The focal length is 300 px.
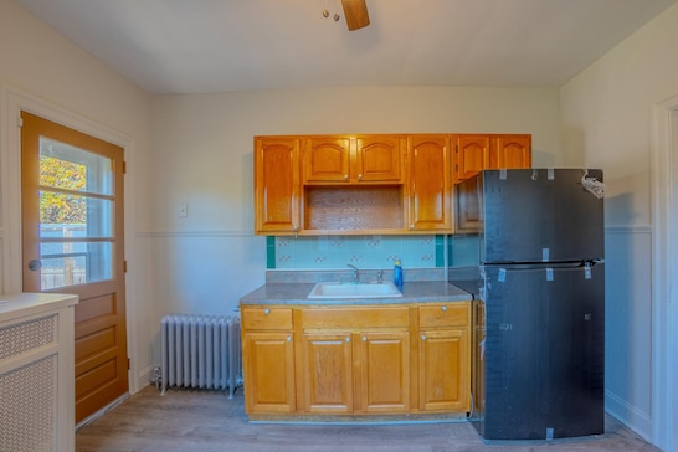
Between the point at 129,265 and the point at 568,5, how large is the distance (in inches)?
138

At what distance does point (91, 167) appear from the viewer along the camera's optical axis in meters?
2.32

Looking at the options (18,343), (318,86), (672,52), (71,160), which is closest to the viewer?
(18,343)

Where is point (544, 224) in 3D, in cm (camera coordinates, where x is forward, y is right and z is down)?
(175, 125, -1)

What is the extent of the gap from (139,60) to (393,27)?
184 cm

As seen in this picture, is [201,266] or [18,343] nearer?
[18,343]

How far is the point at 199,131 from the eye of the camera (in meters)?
2.80

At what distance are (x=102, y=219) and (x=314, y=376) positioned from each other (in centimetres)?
198

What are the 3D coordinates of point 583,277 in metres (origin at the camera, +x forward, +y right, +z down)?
(1.73, 1.50, 0.32)

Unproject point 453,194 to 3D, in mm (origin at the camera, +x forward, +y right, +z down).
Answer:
(2283, 900, -241)

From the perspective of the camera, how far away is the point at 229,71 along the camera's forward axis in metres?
2.46

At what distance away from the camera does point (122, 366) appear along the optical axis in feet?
8.04

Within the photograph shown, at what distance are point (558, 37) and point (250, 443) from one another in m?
3.30

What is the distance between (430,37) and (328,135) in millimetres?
947

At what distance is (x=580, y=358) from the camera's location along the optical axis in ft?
5.64

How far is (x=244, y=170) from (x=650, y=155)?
9.63 feet

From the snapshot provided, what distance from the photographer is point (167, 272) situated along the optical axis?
278 cm

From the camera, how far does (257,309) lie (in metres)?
2.04

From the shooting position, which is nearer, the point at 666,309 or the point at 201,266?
the point at 666,309

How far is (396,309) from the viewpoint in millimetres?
1973

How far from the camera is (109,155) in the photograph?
2.44 metres

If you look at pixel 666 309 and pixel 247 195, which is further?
pixel 247 195

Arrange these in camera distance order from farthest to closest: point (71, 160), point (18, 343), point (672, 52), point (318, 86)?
point (318, 86), point (71, 160), point (672, 52), point (18, 343)
